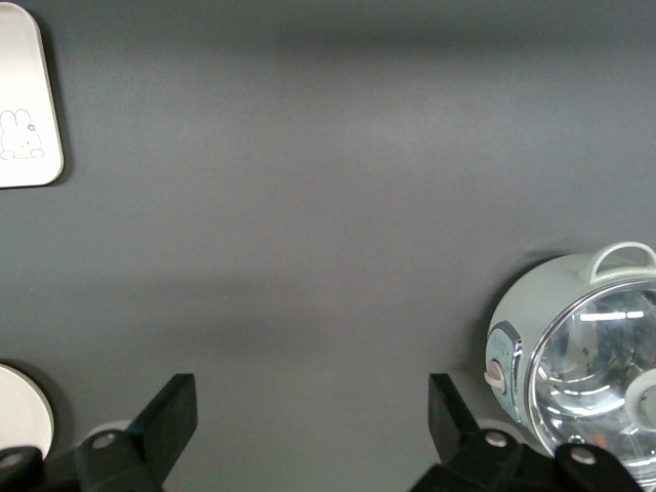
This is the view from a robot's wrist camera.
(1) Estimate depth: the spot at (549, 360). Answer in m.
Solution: About 0.509 m.
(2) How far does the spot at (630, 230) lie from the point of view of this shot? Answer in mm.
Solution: That's 523 mm.
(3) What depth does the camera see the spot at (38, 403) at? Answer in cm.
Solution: Around 57.9 cm.
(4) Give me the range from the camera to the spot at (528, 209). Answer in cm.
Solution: Depth: 52.0 cm.
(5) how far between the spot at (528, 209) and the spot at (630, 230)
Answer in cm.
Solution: 14.1 cm or so.
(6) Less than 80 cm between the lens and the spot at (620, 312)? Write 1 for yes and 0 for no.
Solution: 1
